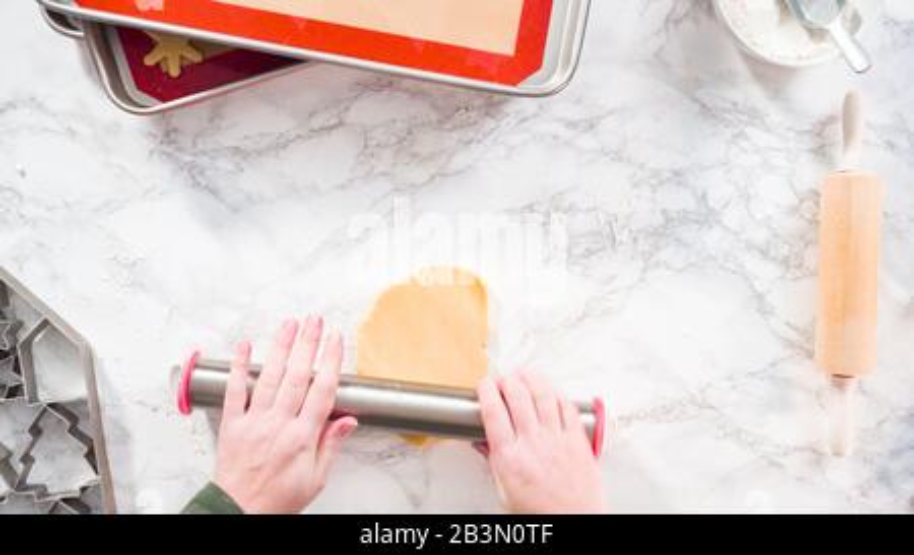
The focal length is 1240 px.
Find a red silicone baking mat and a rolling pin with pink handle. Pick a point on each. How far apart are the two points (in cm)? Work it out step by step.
Red silicone baking mat: at (187, 64), depth ~ 113.9 cm
Rolling pin with pink handle: at (376, 401), depth ~ 111.9 cm
Offset in the image plane ~ 35.5 cm
Depth offset = 113.9 - 111.9 = 2.0 cm
Distance = sqrt(offset in the image plane**2 + depth offset**2) = sqrt(35.5**2 + 2.0**2) = 35.6 cm
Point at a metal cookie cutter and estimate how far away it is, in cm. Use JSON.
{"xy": [35, 440], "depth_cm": 121.0}
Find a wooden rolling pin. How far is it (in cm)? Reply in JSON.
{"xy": [850, 275], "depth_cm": 111.6}
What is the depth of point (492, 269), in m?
1.19
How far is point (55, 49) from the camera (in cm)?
117.5
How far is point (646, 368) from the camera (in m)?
1.19
